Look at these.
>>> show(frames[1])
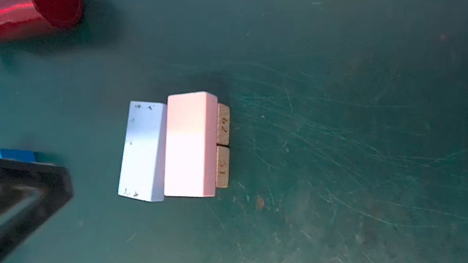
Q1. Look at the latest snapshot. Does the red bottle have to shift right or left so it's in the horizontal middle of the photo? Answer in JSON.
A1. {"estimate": "right"}

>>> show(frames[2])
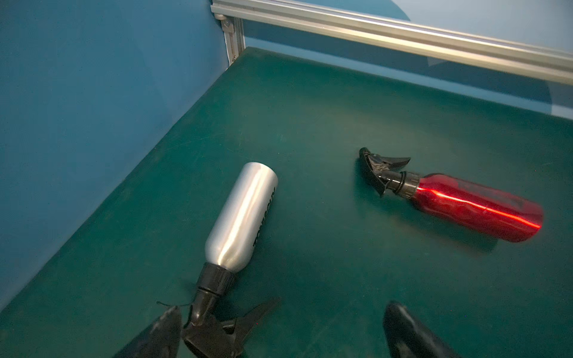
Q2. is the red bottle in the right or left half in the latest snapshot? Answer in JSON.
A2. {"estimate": "right"}

